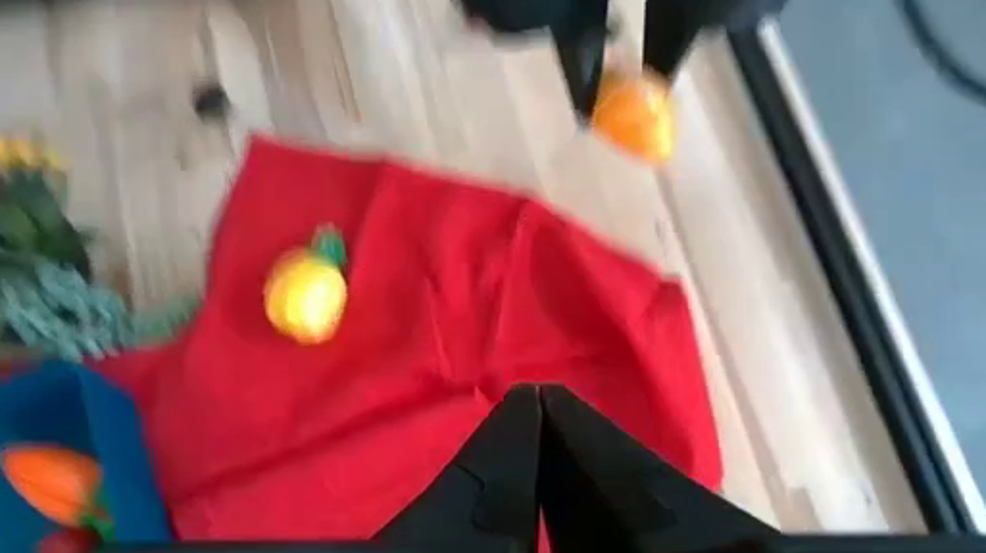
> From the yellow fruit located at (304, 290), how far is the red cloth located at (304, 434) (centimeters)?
Straight-line distance, the yellow fruit located at (304, 290) to the red cloth located at (304, 434): 10cm.
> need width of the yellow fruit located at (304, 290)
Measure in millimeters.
The width of the yellow fruit located at (304, 290) is 52mm.
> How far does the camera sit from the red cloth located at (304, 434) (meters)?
Seen from the camera, the red cloth located at (304, 434) lies at a depth of 0.42m.
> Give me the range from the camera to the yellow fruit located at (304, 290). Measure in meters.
From the viewpoint of this photo, the yellow fruit located at (304, 290) is 0.41m away.
